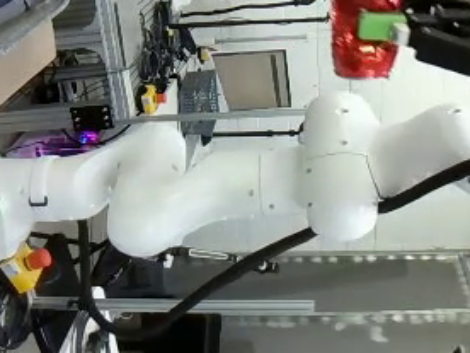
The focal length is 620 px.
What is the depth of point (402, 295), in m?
3.934
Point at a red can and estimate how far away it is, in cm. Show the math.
Pixel: (368, 2)
Edges: (332, 4), (401, 4)
Size in pixels = 401 - 332 = 69 px
Actual size: about 5.6 cm
Depth = focal length * actual size / size in pixels = 620 * 5.6 / 69 = 50.3 cm
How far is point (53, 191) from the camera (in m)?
0.988
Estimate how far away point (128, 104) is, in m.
2.105
